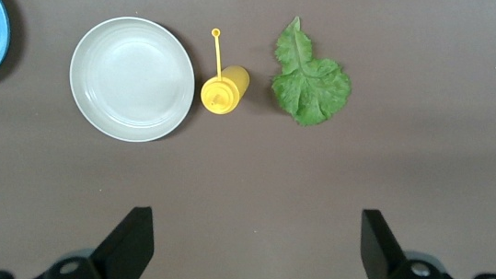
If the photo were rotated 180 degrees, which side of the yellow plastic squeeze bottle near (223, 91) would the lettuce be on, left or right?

left

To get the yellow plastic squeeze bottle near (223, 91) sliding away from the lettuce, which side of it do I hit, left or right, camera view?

right

